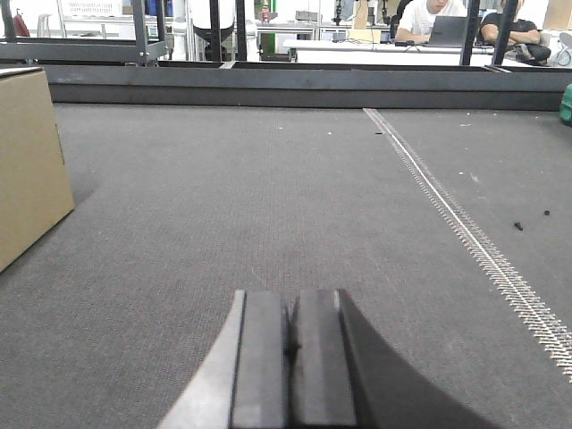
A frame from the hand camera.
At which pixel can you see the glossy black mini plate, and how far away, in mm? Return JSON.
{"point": null, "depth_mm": null}

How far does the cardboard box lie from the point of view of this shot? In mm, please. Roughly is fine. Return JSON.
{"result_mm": 405}

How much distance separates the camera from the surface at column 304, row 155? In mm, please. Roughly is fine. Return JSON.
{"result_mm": 683}

